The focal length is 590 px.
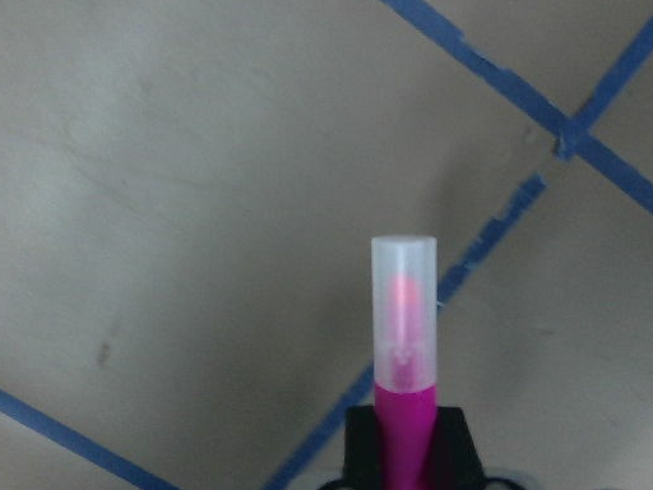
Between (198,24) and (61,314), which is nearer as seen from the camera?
(198,24)

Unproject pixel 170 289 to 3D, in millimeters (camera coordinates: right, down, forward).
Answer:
(-65, 18, 251)

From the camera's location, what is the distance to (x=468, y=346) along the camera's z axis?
0.849 ft

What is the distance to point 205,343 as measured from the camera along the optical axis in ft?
0.84

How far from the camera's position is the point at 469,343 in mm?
258

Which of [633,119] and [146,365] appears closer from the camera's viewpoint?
[633,119]

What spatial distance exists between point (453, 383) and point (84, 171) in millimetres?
179

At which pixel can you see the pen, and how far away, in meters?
(404,345), 0.138 meters

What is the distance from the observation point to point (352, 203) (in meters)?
0.24

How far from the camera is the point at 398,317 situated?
13.8 cm

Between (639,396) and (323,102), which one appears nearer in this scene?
(323,102)

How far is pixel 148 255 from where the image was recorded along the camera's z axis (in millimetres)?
247

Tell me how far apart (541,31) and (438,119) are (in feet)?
0.17

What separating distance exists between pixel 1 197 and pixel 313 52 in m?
0.14

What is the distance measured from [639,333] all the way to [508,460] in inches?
3.29

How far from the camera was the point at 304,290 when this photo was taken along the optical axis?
9.89 inches

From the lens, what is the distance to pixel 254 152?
0.23 m

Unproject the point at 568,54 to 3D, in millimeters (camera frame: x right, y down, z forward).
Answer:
(94, -75, 225)
